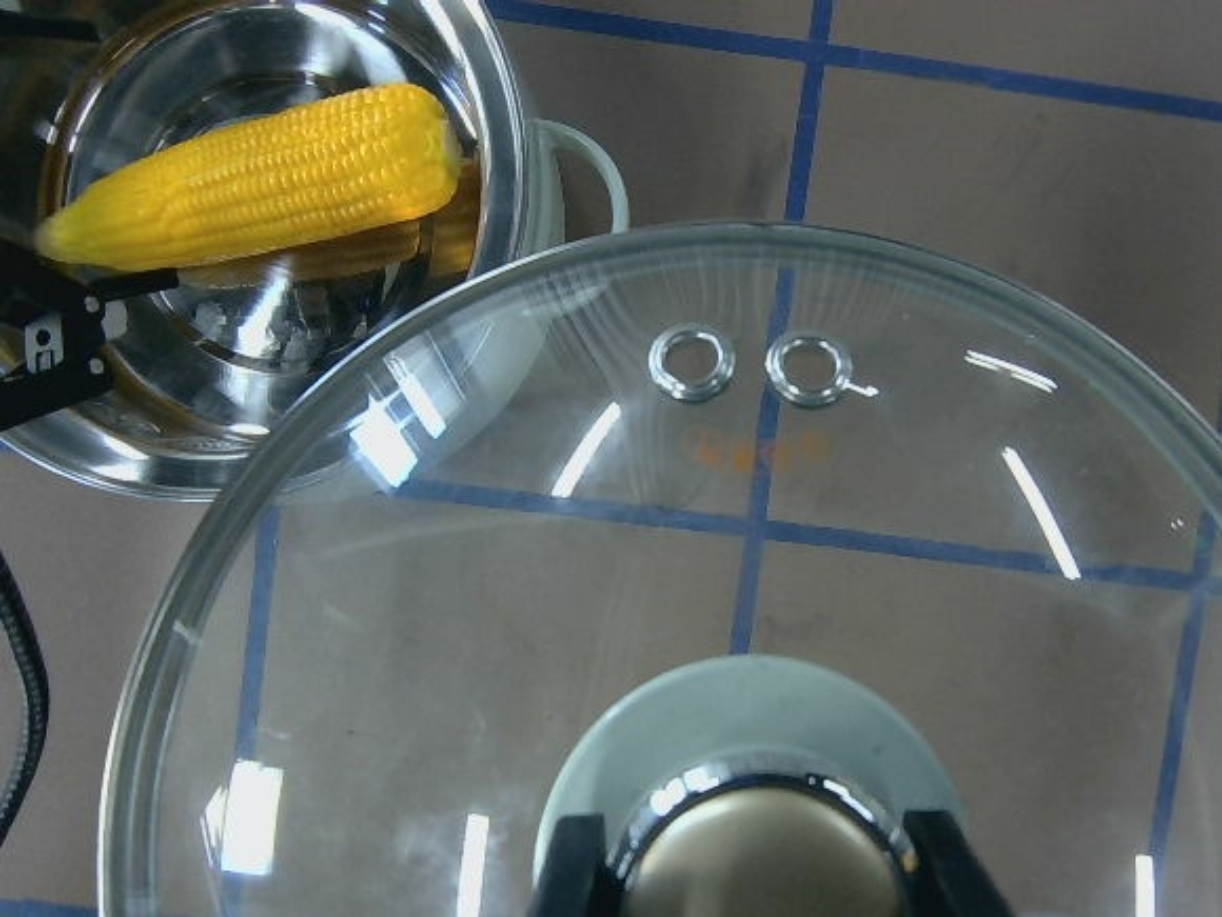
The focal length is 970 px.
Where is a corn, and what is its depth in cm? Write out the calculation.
Location: (363, 159)
Edge pixels: (36, 242), (455, 137)
Span in the image = √((455 − 36)² + (242 − 137)²) = 432 px
Actual span ≈ 17.0 cm
Distance = focal length × actual span ÷ span in the image = 970 × 17.0 ÷ 432 = 38.2 cm
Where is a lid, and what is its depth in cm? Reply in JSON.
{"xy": [1018, 637], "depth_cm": 49.0}
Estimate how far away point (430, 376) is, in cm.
21.9
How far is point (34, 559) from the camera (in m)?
0.480
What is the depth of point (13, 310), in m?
0.289
